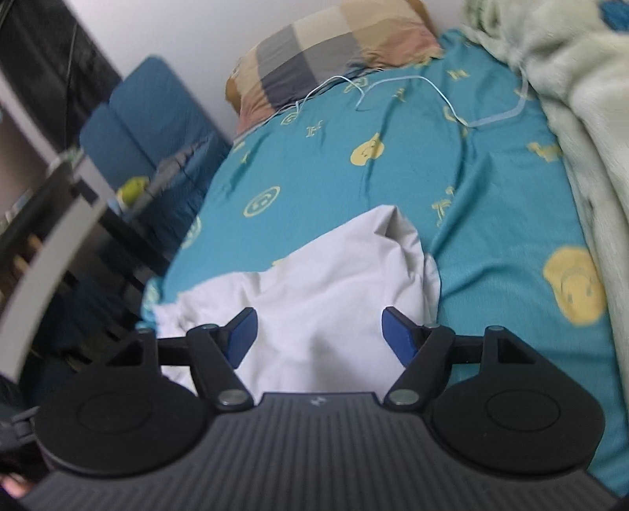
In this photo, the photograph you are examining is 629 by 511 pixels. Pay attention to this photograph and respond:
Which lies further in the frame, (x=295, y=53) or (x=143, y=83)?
(x=143, y=83)

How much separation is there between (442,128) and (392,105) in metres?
0.160

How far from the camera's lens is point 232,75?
0.996 metres

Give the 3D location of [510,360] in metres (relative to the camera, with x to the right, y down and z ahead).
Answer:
(0.061, 0.037, 0.073)

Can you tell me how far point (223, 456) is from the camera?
39 mm

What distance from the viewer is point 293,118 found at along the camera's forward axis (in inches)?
29.11

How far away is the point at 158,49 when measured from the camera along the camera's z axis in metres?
0.956

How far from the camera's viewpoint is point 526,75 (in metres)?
0.285

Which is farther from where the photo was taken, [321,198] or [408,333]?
[321,198]

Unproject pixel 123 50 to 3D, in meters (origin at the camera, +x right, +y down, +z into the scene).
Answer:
(-0.935, -0.922, 0.923)

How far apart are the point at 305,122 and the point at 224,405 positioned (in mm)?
705

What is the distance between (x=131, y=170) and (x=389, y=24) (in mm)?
1316

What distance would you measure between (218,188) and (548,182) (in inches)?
23.93

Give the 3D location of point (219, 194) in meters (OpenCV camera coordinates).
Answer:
(-0.217, -0.107, 0.607)

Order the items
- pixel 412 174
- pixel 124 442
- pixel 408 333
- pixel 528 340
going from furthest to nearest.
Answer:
pixel 412 174, pixel 528 340, pixel 408 333, pixel 124 442

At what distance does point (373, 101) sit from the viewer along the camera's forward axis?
571mm

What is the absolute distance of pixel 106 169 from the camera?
3.978ft

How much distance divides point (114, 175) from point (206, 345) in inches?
63.10

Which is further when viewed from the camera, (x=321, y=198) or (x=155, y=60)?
(x=155, y=60)

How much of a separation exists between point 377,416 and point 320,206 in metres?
0.367

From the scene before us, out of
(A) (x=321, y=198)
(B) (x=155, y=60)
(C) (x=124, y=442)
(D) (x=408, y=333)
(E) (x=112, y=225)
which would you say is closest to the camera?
(C) (x=124, y=442)

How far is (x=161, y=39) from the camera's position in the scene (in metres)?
0.922

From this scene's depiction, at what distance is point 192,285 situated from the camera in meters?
0.448
